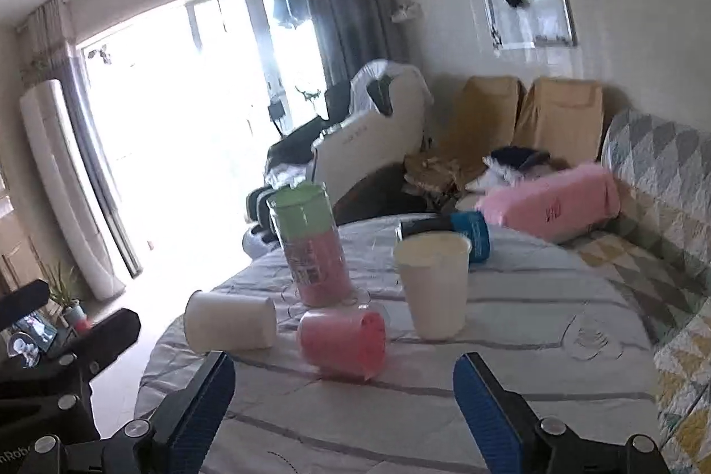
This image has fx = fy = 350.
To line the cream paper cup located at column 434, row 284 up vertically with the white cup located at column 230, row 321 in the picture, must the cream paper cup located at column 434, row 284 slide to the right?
No.
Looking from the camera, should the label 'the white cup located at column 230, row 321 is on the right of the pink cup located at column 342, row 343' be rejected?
Yes.
